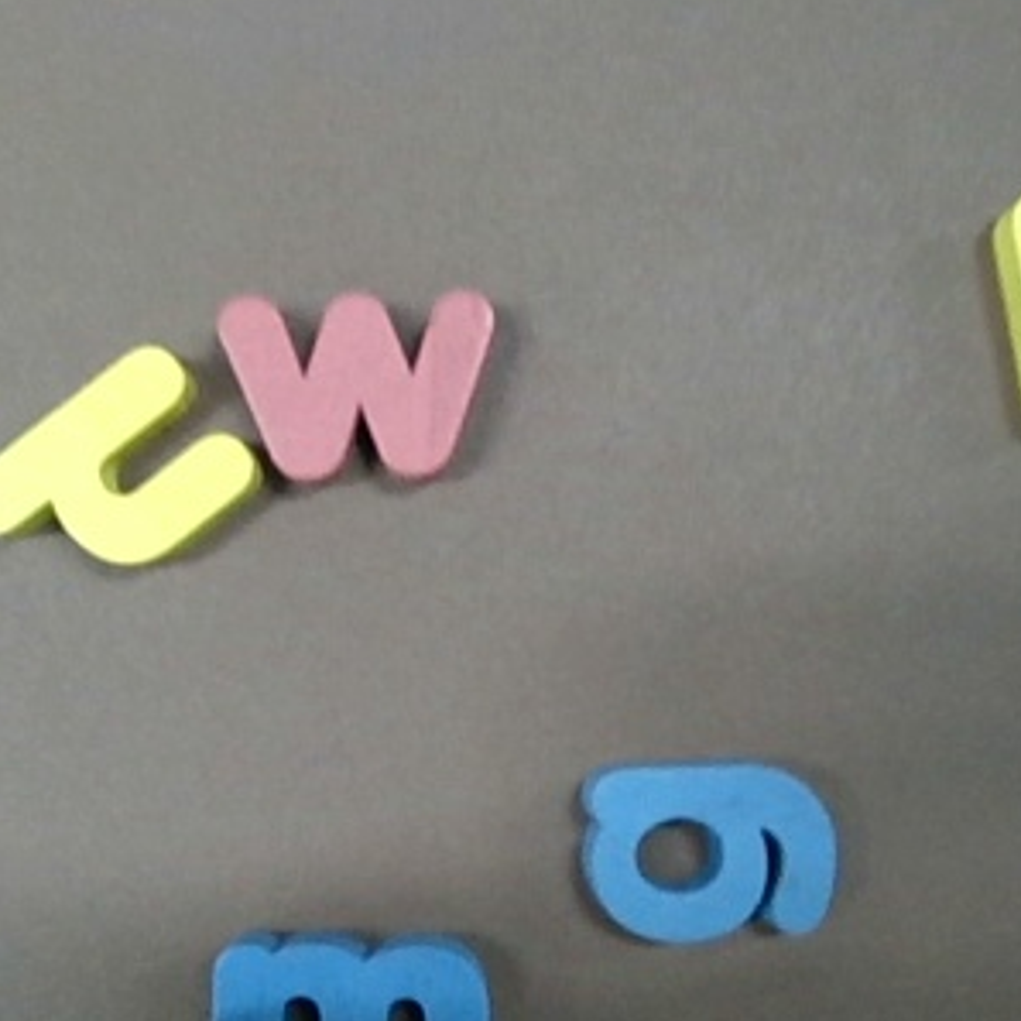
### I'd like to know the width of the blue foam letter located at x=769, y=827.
around 2.3 centimeters

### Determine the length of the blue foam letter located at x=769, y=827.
around 3.3 centimeters

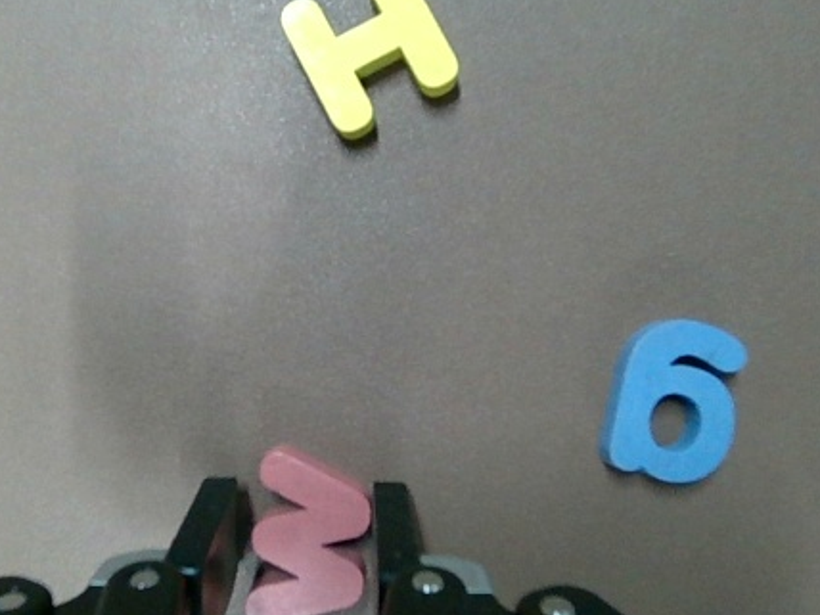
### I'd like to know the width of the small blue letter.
around 2.4 centimeters

